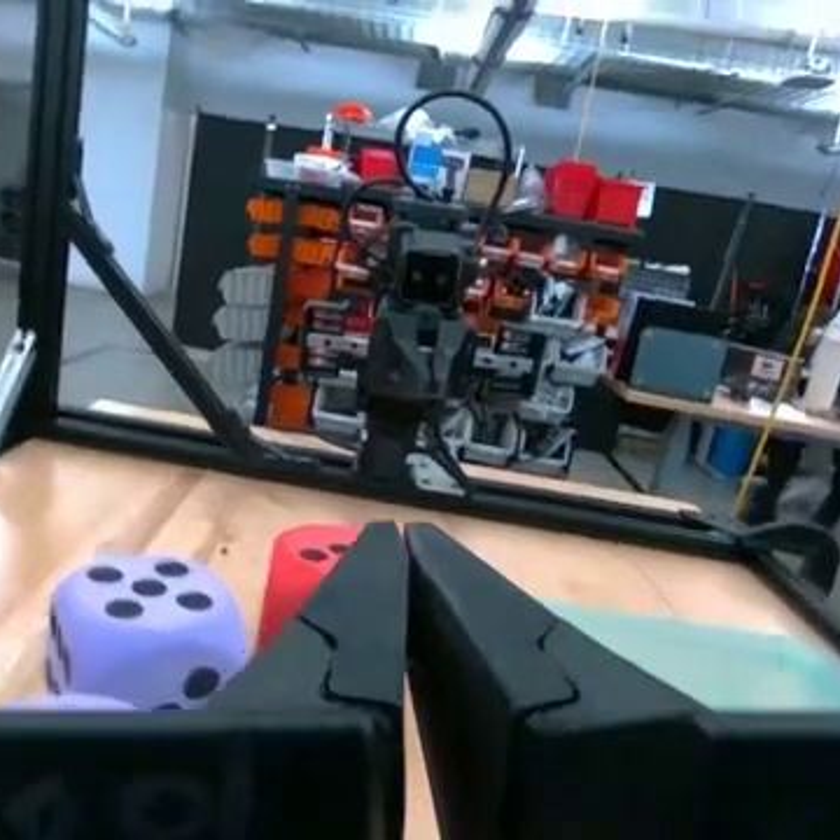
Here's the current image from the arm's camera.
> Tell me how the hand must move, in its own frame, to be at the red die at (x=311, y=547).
left 0.7 inches, down 6.2 inches, forward 11.0 inches
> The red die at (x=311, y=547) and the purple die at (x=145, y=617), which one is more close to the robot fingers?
the purple die
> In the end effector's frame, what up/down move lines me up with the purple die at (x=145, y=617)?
down 5.4 inches
